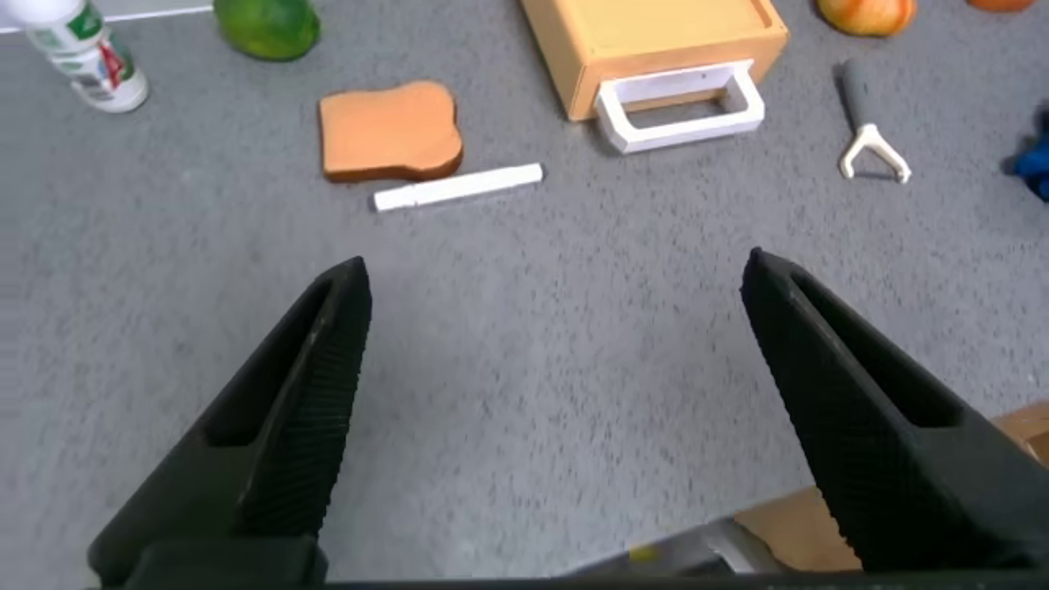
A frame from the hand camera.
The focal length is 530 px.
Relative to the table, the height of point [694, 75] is 0.048 metres.
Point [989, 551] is 0.328 metres above the table.
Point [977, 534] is 0.328 metres above the table.
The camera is 0.391 metres above the table.
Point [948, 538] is 0.324 metres above the table.
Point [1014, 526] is 0.329 metres above the table.
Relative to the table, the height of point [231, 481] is 0.314 metres.
